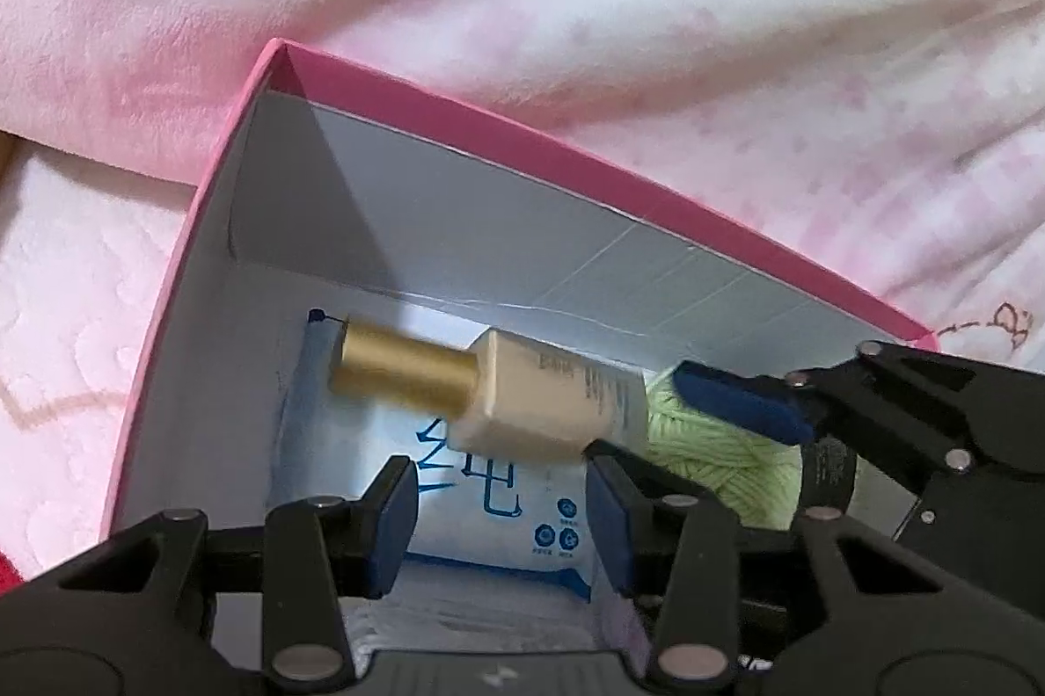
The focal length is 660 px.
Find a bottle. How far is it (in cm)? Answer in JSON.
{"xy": [511, 397], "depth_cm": 20.7}
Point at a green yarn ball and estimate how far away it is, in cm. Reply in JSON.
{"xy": [745, 468], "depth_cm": 21.6}
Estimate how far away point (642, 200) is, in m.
0.190
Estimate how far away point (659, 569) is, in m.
0.100
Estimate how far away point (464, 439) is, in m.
0.211
